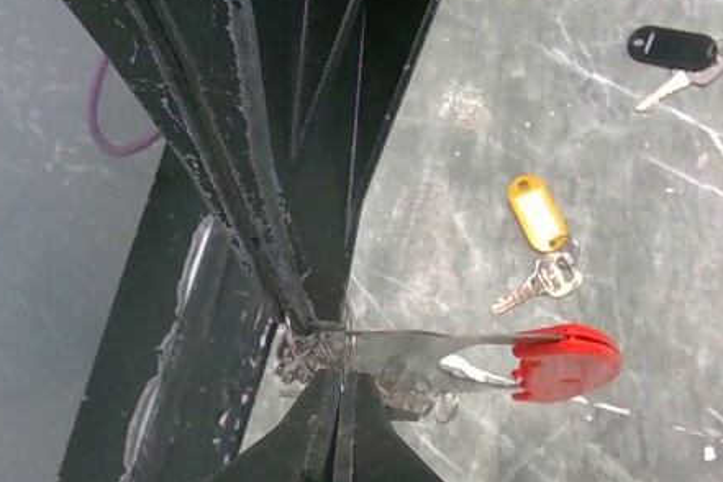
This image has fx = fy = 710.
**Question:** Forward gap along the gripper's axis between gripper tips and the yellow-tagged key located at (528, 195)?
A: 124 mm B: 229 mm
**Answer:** B

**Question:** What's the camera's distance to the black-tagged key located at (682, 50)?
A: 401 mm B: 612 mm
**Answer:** A

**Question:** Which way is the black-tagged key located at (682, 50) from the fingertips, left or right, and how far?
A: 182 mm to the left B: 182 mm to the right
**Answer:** B

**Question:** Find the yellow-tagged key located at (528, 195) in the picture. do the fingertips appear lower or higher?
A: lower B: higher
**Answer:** A

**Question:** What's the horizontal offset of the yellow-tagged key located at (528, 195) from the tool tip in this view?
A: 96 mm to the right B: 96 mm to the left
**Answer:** A

